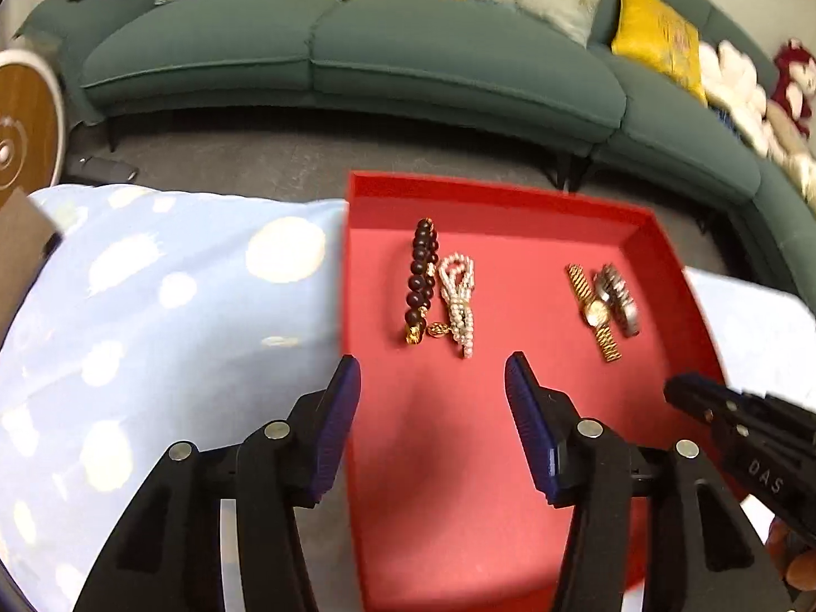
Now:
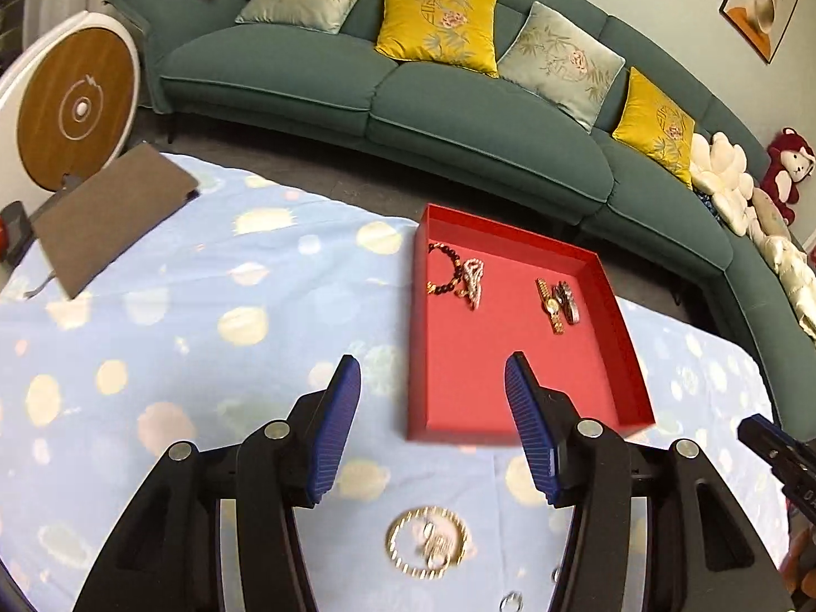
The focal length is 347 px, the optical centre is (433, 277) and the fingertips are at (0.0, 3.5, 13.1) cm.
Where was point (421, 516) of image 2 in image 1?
out of view
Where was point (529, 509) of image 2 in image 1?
out of view
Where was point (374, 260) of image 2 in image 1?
[277, 297]
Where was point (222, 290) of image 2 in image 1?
[76, 398]
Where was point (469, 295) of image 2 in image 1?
[452, 332]
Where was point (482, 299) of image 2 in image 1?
[477, 332]
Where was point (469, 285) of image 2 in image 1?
[451, 312]
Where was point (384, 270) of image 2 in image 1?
[294, 313]
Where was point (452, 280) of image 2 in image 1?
[421, 307]
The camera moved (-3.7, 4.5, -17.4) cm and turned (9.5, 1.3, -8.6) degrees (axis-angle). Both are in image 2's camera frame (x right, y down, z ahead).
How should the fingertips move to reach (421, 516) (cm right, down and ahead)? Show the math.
Same point in image 1: out of view, so can't triangulate
Depth ≈ 21.1 cm
Right of the camera ≈ -0.9 cm
Down from the camera ≈ 17.6 cm
From the fingertips = (right, down, depth) - fingertips = (-0.9, 17.6, 21.1) - (0.0, 3.5, 13.1) = (-0.9, 14.1, 8.0) cm
Between the fingers? no
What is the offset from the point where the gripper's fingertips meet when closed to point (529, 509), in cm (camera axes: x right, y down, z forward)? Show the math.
Same point in image 1: out of view, so can't triangulate
Depth ≈ 23.5 cm
Right of the camera ≈ 8.1 cm
Down from the camera ≈ 19.4 cm
From the fingertips = (right, down, depth) - fingertips = (8.1, 19.4, 23.5) - (0.0, 3.5, 13.1) = (8.1, 15.9, 10.4) cm
Between the fingers? no
